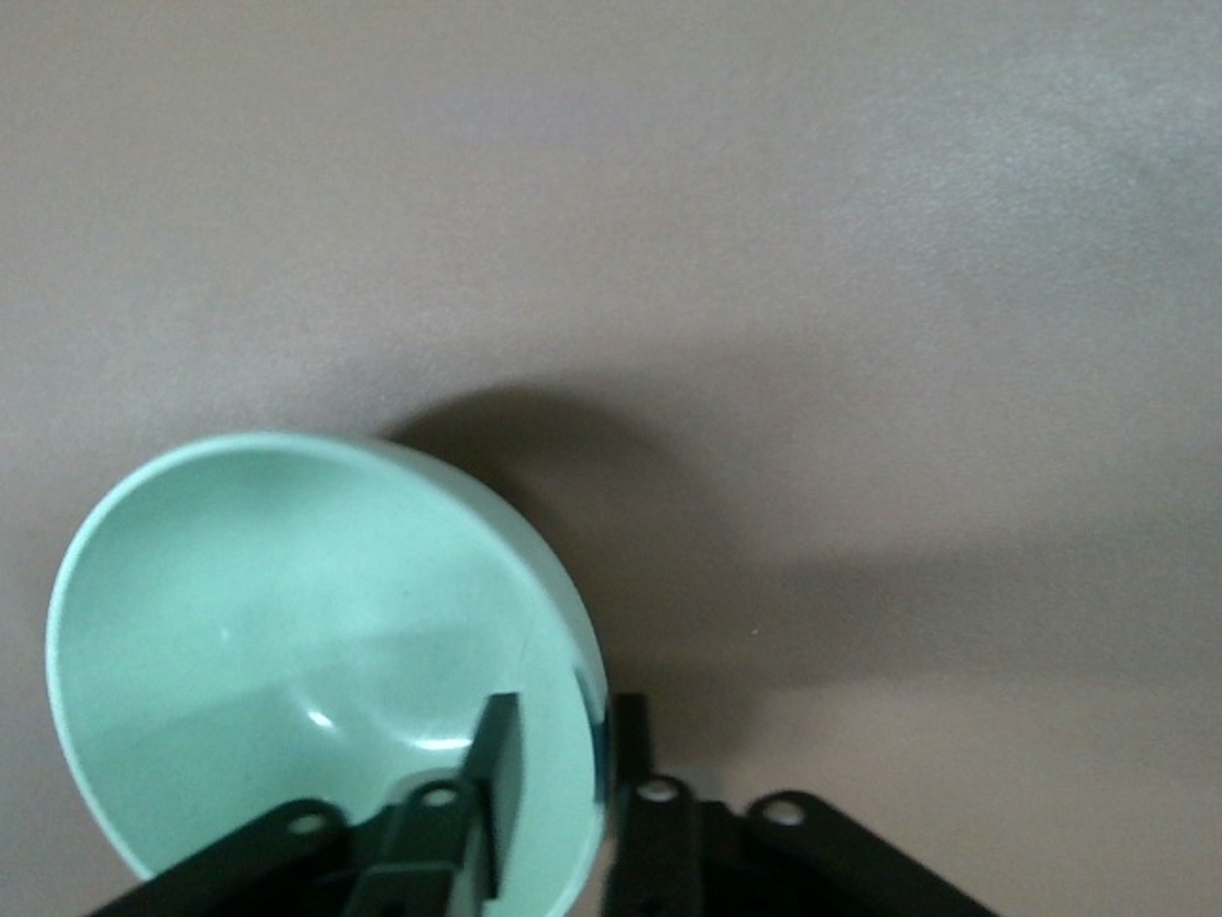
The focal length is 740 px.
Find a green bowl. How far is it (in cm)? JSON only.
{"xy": [291, 616], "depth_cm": 19.9}
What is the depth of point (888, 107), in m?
0.17
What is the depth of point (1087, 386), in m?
0.17
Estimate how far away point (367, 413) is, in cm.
20.8
